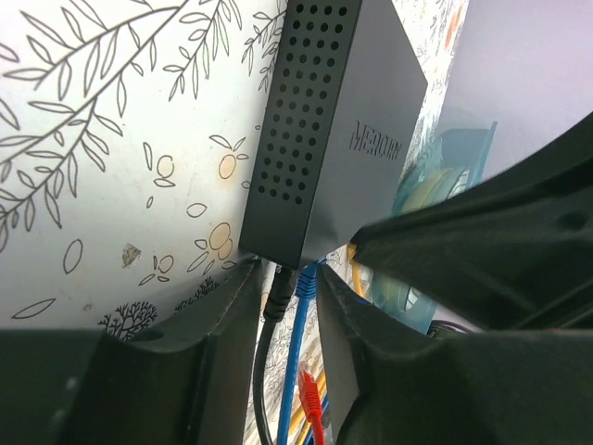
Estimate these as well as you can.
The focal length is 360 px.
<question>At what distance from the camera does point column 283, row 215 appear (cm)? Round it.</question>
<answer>~13cm</answer>
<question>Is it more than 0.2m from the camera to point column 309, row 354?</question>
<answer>yes</answer>
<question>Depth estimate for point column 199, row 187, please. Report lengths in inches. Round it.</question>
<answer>~4in</answer>
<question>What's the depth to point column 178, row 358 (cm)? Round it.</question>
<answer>~5cm</answer>
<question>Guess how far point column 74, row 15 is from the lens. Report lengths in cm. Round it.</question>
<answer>~6cm</answer>
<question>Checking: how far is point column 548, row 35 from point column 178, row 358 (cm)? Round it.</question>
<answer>~65cm</answer>
